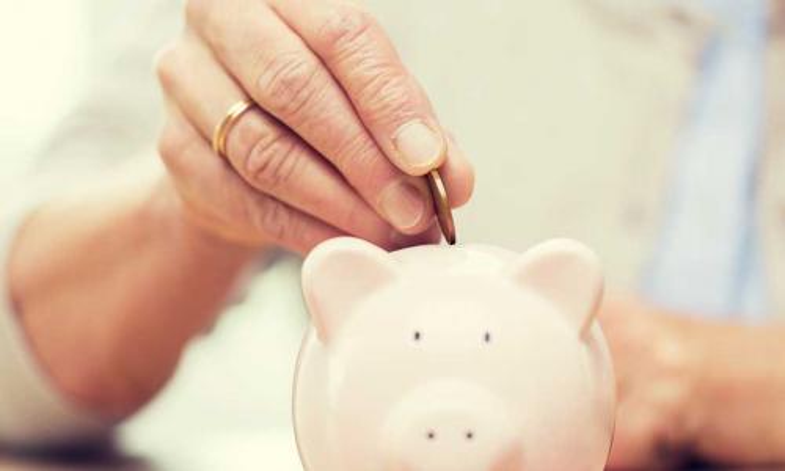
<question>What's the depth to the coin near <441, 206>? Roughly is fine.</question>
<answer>23 inches</answer>
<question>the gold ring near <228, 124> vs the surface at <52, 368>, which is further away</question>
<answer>the surface at <52, 368></answer>
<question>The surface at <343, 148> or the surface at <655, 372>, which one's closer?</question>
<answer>the surface at <343, 148></answer>
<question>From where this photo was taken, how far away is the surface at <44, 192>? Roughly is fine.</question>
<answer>38 inches</answer>
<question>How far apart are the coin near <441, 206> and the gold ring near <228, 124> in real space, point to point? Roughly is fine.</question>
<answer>3 inches</answer>
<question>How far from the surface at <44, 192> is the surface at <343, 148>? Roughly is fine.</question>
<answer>15 inches</answer>
